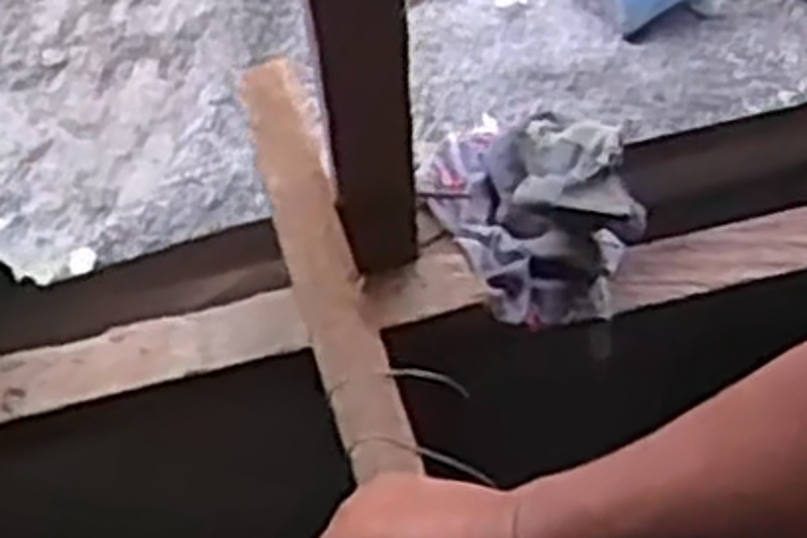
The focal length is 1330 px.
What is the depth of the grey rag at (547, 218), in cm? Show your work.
Edges: (426, 208), (645, 209)
Actual size ≈ 13.7 cm
Apparent size = √((645 - 426)² + (209 - 208)²) = 219 px
Depth = focal length · actual size / apparent size = 1330 · 13.7 / 219 = 83.2 cm
